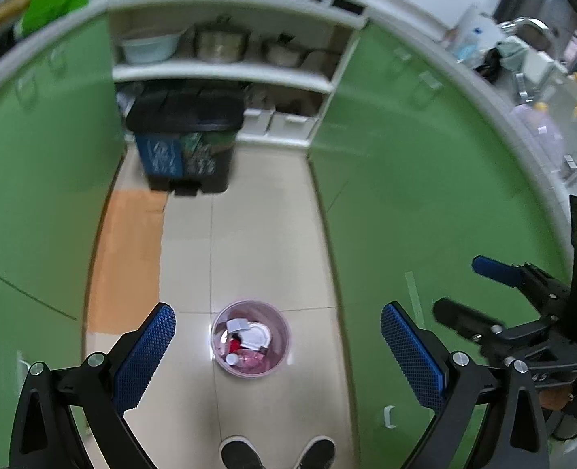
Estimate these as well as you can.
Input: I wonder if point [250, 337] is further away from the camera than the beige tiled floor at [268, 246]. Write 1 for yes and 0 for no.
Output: 0
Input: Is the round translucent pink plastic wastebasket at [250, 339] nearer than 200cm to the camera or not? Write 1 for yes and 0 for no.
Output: 1
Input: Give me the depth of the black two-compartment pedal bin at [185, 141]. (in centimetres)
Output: 72.4cm.
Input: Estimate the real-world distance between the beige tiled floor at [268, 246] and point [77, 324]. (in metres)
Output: 0.773m.
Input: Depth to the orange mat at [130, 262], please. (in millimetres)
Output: 777mm.
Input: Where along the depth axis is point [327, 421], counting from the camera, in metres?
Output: 0.679m.
